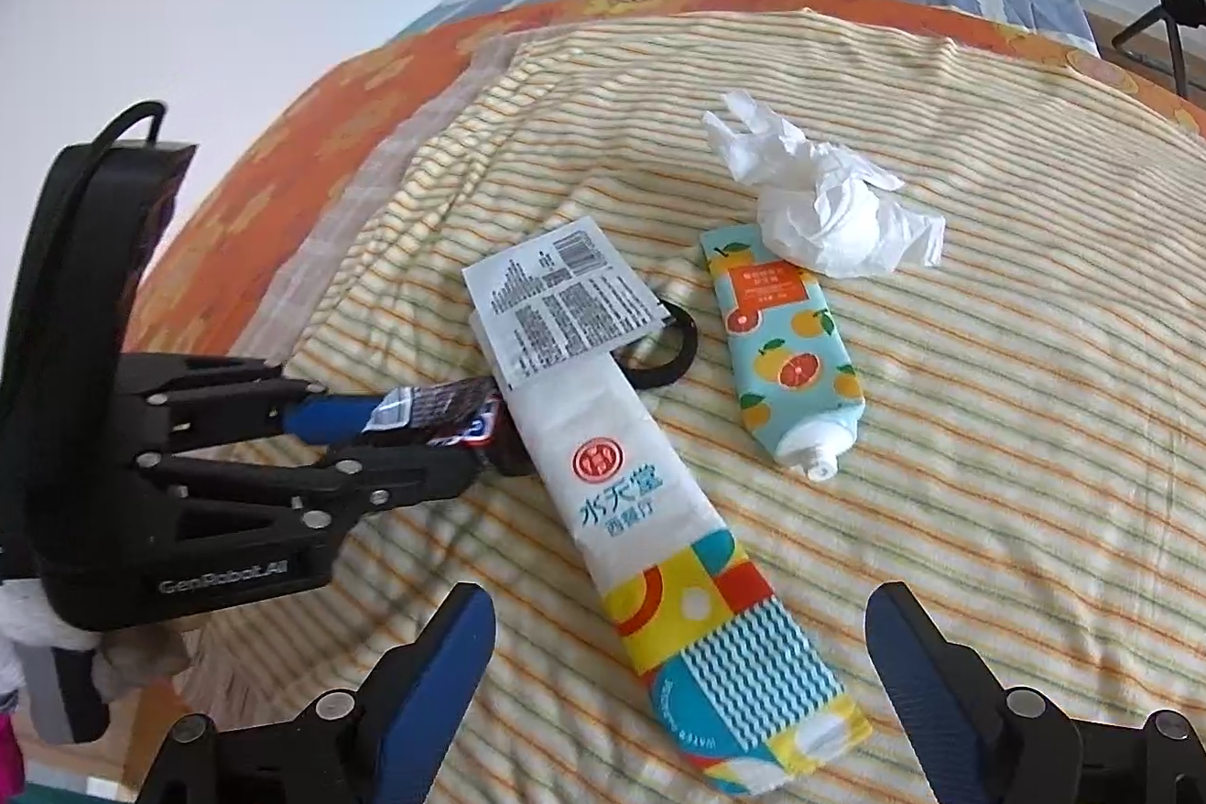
For reaching the white tissue, does the fruit-patterned tube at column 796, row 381 go up or down in the picture?
(1) up
(2) down
=> 1
Does the fruit-patterned tube span less than 9 cm in width?
(1) Yes
(2) No
=> 1
which way should the fruit-patterned tube move sideways to be horizontally centered in the image? choose one please.
(1) left
(2) right
=> 1
To be centred horizontally in the shot, must the white tissue move to the right or to the left?
(1) right
(2) left
=> 2
